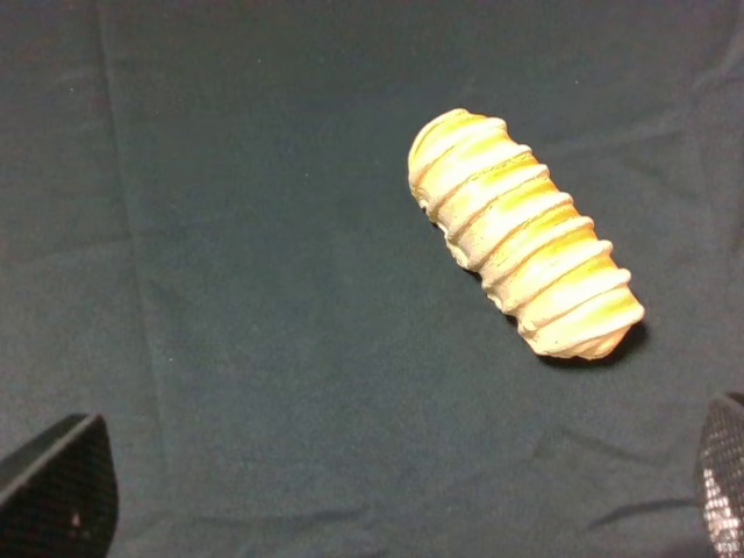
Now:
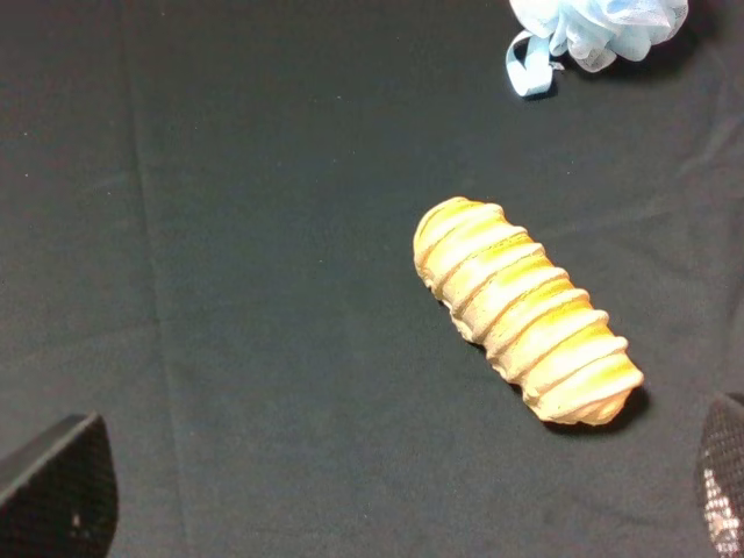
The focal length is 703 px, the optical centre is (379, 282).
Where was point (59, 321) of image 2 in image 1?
[22, 234]
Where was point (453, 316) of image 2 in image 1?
[449, 241]
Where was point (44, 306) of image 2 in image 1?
[5, 217]
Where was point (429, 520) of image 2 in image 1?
[417, 452]
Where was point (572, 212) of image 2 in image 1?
[579, 127]
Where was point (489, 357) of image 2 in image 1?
[485, 286]
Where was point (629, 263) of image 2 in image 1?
[635, 185]
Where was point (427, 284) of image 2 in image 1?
[421, 204]
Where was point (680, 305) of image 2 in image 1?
[685, 232]
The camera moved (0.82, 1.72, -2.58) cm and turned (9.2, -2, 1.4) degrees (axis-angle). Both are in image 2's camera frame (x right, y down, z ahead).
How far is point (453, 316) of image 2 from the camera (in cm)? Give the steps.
Same point in image 1: (449, 241)
Lens distortion: small
With the camera's turn undone = (449, 241) rotated by (-9.2, 2, -1.4) degrees = (475, 352)
Disparity in y = 352 - 316 = 36 px
Pixels from centre = 352 - 282 = 70 px
Depth = (focal length · move down - pixels from centre · move ahead) / disparity = (703 · 1.72 - 70 · (-2.58)) / 36 = (1209.16 - (-180.6)) / 36 = 1389.76 / 36 = 38.6 cm
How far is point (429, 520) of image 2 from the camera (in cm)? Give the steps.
Same point in image 1: (417, 452)
Lens distortion: small
With the camera's turn undone = (417, 452) rotated by (-9.2, 2, -1.4) degrees = (450, 577)
Disparity in y = 577 - 520 = 57 px
Pixels from centre = 577 - 282 = 295 px
Depth = (focal length · move down - pixels from centre · move ahead) / disparity = (703 · 1.72 - 295 · (-2.58)) / 57 = (1209.16 - (-761.1)) / 57 = 1970.26 / 57 = 34.6 cm
